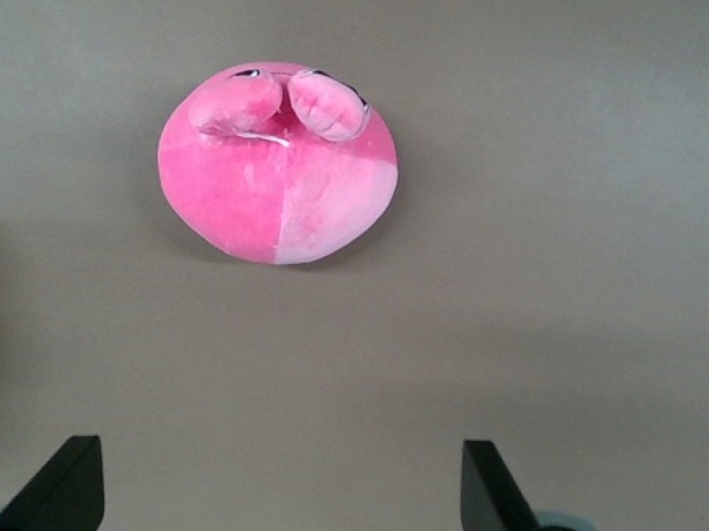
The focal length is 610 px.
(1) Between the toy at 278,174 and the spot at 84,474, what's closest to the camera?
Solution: The spot at 84,474.
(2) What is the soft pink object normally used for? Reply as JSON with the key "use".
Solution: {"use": "playing with or cuddling"}
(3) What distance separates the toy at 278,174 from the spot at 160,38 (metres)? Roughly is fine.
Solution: 0.21m.
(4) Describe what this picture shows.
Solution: A round pink plush toy with two small stubby ears or limbs rests on a plain grey surface, with two dark gripper fingers visible at the bottom edge.
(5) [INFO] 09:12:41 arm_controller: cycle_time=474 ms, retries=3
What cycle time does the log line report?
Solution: The log line reports a cycle time of 474 ms.
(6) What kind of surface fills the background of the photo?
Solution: A plain, smooth greyish surface
